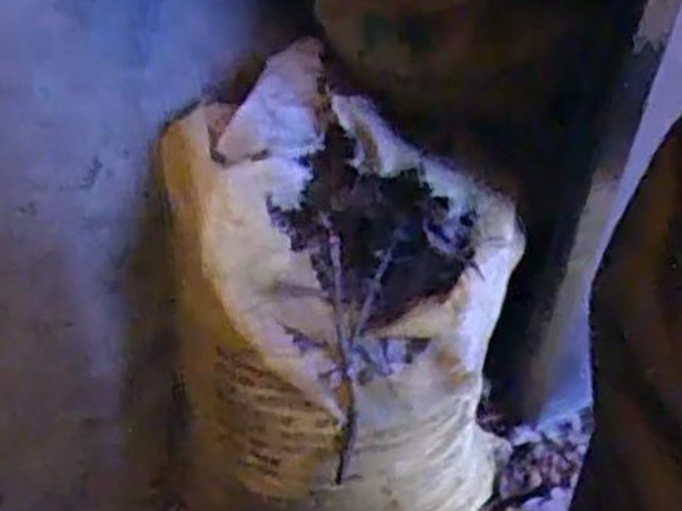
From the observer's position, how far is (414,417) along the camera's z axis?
3.378ft

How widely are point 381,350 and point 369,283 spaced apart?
0.074 metres

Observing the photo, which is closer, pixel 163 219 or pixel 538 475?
pixel 163 219

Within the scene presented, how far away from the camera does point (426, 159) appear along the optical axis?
100.8 centimetres

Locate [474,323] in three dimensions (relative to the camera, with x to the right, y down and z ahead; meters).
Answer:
(0.144, 0.074, 0.958)

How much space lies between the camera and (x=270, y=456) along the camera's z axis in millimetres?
1062

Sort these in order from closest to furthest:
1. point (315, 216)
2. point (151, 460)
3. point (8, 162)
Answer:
point (8, 162)
point (315, 216)
point (151, 460)

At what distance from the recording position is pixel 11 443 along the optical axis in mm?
1083

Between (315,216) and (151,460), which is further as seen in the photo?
(151,460)

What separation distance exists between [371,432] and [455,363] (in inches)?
5.18

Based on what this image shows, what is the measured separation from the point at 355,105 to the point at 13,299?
426mm

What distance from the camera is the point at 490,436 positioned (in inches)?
51.85

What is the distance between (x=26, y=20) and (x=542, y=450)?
94.2 cm

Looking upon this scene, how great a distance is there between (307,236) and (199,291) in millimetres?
180

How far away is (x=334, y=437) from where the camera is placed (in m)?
1.020

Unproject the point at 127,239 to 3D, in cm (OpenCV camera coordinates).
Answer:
(-23.6, -1.7, 97.8)

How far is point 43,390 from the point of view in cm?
105.2

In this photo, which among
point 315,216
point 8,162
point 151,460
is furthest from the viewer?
point 151,460

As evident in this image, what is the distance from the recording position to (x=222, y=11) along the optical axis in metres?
1.024

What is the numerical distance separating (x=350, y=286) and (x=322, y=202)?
0.341ft

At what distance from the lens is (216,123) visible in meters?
0.940

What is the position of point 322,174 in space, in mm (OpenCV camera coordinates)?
(-21, -92, 1011)
